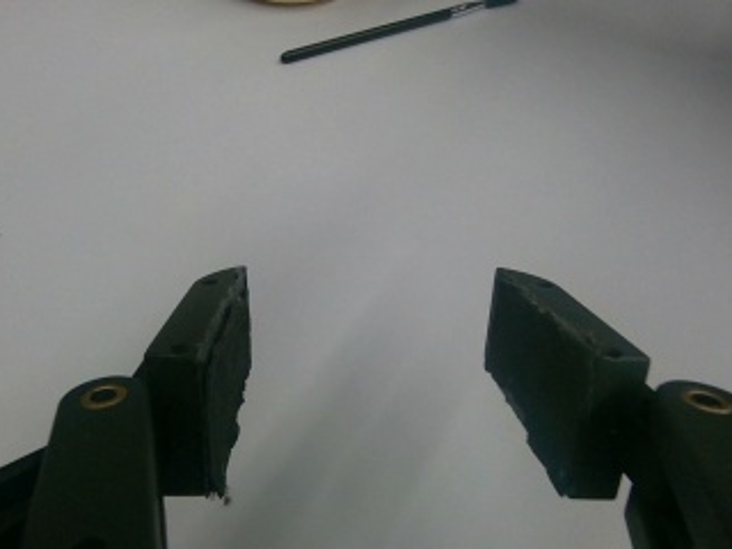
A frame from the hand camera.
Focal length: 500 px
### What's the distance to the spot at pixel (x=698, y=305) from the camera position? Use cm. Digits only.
22.1

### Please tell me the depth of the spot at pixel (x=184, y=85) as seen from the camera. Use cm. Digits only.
25.5

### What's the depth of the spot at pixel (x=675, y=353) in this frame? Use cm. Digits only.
20.6

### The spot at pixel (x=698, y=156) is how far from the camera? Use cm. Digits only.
27.3

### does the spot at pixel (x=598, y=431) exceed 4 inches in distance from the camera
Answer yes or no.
No.

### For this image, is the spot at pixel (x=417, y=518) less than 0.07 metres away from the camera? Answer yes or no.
No.

